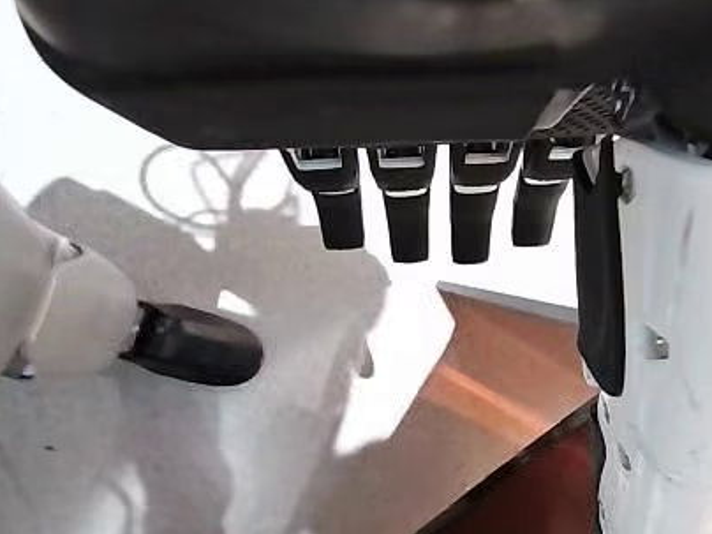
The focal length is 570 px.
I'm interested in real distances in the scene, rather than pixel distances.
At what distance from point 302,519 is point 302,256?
0.24 meters

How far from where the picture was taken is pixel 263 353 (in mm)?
520

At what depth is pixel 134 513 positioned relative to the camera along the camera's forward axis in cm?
50.2

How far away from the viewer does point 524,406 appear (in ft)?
1.91

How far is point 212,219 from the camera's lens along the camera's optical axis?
0.55 meters

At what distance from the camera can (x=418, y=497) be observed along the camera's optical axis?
54.7 centimetres

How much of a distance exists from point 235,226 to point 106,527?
27.8cm

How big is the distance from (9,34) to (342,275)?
1.124 feet

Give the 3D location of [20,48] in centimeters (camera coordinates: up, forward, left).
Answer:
(18.2, 53.3, 27.9)

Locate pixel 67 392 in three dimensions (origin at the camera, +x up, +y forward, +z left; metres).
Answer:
(-0.105, 0.505, 0.237)

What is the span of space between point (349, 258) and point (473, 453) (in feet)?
0.77

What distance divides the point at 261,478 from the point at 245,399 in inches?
2.89

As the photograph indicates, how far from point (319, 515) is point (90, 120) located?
1.330 feet

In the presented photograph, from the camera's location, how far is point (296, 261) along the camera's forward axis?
0.55 metres

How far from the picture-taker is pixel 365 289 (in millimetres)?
564

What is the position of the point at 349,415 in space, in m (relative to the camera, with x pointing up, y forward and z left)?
(-0.143, 0.546, 0.006)

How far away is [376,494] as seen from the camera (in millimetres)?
540

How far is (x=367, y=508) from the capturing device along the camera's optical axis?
537 mm
